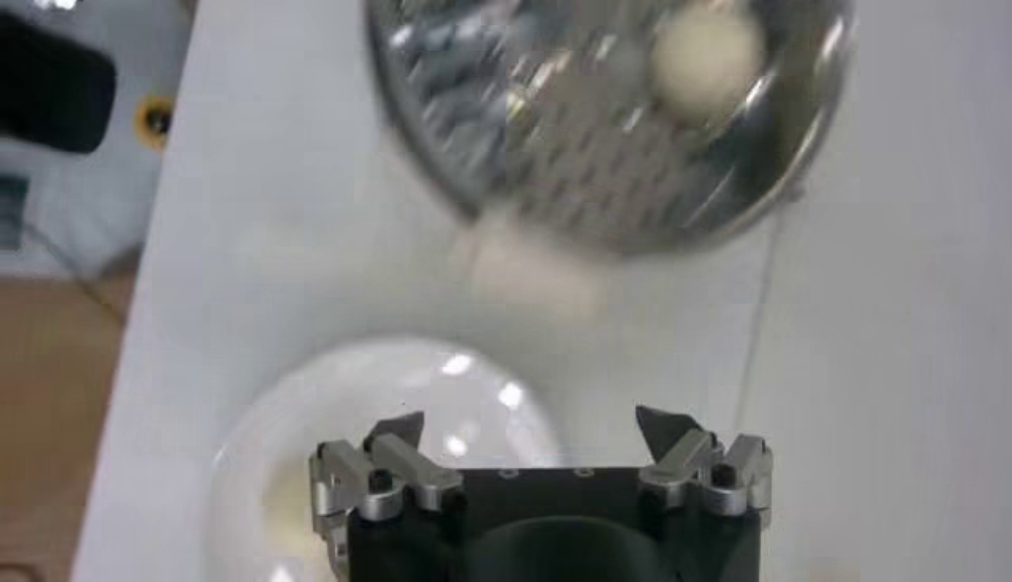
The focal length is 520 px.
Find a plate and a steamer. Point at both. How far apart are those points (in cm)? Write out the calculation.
Plate: pixel (429, 396), depth ≈ 46.8 cm
Steamer: pixel (611, 117), depth ≈ 36.3 cm
Difference in the image plane ≈ 25.7 cm
Depth difference = 46.8 - 36.3 = 10.5 cm
Total distance = sqrt(difference in the image plane^2 + depth difference^2) = sqrt(25.7^2 + 10.5^2) = 27.8 cm
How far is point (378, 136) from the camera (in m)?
0.46
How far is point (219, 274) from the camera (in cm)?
42.9
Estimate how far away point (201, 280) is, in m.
0.43
